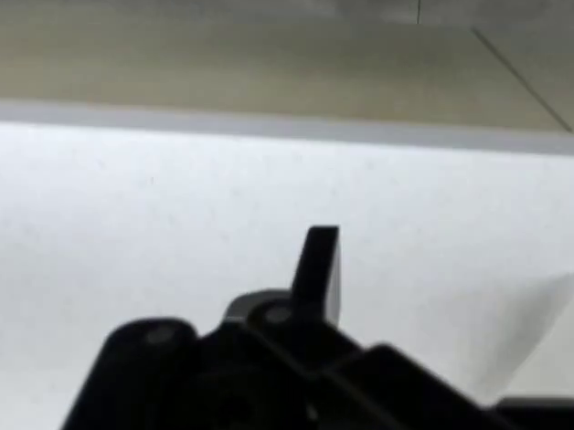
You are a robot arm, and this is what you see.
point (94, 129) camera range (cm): 33.1
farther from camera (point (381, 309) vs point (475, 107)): point (475, 107)
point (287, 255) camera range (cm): 34.0
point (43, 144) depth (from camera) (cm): 33.9
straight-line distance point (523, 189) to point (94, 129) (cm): 20.4
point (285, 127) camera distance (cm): 33.2
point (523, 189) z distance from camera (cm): 30.5
